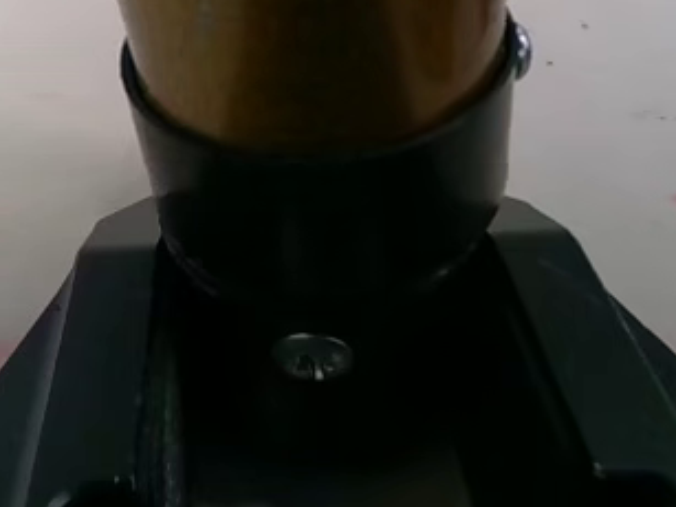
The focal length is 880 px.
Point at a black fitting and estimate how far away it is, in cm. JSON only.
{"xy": [335, 232], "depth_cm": 6.2}
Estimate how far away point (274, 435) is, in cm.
7.8
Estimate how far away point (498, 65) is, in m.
0.063
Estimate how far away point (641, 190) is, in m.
0.111
